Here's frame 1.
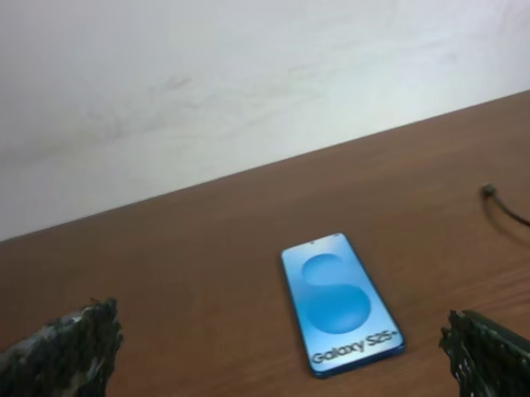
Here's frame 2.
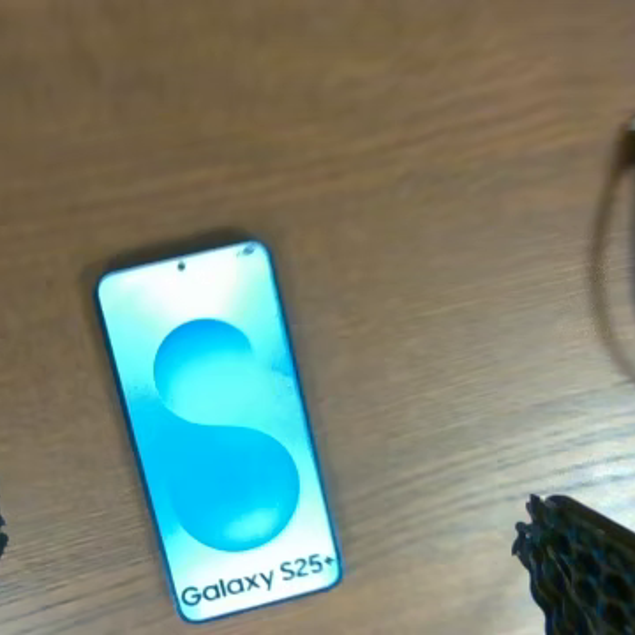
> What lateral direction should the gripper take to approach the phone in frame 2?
Left
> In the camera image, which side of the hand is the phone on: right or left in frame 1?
Right
